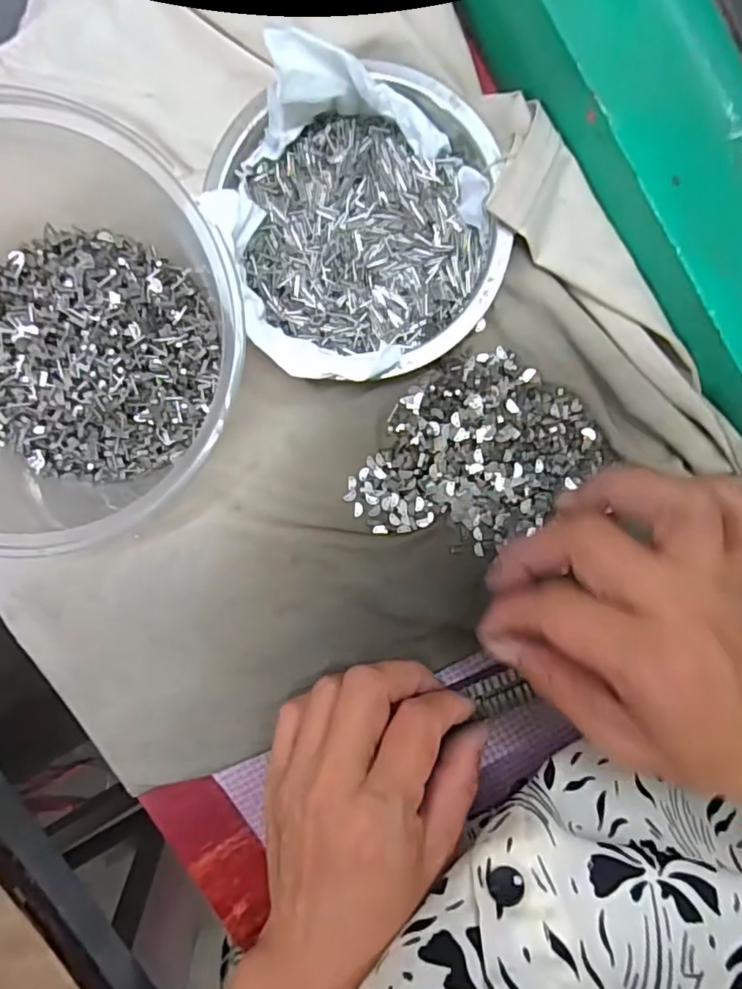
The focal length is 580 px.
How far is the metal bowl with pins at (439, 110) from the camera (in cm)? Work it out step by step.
Edge pixels: (364, 61), (364, 381)
Actual size ≈ 12.7 cm
Size in pixels = 381 − 61 = 320 px
Distance = focal length × actual size / size in pixels = 580 × 12.7 / 320 = 23.0 cm
